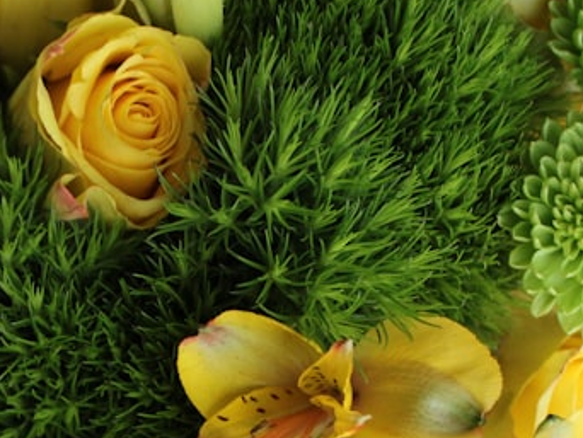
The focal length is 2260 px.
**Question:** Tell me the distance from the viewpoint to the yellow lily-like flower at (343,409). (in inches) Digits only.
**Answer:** 16.2

